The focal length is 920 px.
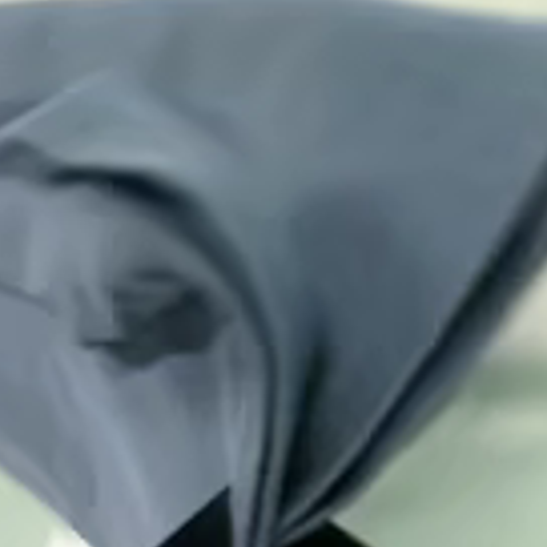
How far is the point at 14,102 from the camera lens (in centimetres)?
30.1

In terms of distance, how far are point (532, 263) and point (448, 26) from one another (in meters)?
0.06

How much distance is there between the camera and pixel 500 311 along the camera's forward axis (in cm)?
23.7

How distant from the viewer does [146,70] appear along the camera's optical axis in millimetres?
278

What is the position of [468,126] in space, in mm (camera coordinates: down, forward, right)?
(-36, 232, 48)

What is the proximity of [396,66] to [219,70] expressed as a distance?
0.05m

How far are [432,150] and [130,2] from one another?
0.11 metres

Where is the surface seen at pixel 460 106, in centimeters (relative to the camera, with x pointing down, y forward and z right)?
(-4.1, 23.3, 4.6)

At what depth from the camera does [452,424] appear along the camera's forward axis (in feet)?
0.83

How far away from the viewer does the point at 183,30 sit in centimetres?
27.3

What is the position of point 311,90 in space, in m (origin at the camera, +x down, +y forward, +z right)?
(-0.049, 0.252, 0.010)

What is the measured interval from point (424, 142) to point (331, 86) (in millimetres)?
30

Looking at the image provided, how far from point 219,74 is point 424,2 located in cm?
6.2

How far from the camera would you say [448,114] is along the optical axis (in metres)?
0.23

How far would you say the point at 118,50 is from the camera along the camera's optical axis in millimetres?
283

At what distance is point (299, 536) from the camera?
0.527 feet

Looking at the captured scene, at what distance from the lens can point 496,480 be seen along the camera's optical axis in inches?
9.96

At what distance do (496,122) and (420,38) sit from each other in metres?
0.03
